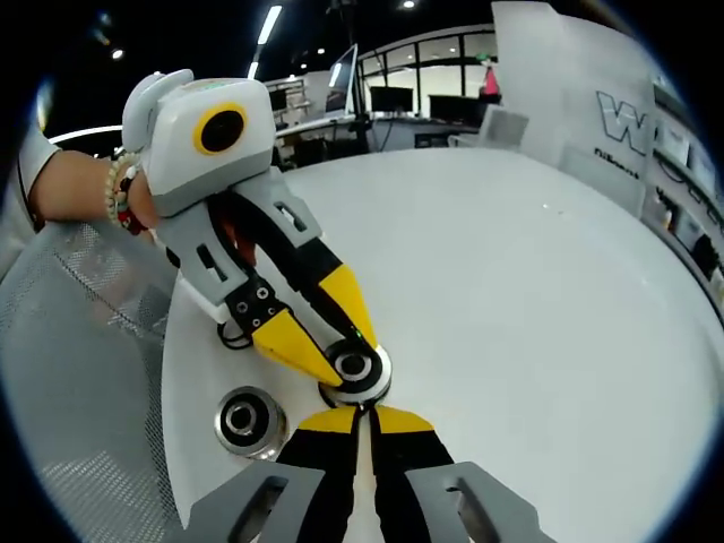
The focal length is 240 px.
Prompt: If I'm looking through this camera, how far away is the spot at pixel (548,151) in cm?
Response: Looking through the camera, the spot at pixel (548,151) is about 126.8 cm away.

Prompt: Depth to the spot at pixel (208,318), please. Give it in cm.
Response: The camera's distance to the spot at pixel (208,318) comes out to 18.1 cm.

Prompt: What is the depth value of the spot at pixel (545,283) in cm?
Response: The spot at pixel (545,283) has a depth from the camera of 18.8 cm.

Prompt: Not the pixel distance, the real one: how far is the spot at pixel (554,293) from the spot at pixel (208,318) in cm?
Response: The straight-line distance between the spot at pixel (554,293) and the spot at pixel (208,318) is 32.4 cm.

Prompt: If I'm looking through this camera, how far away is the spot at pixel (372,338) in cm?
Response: The camera is separated from the spot at pixel (372,338) by 12.5 cm.

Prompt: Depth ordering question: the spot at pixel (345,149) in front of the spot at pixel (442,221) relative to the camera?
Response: nope

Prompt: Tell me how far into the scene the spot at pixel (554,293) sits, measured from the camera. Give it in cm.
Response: The range from the camera to the spot at pixel (554,293) is 17.7 cm.

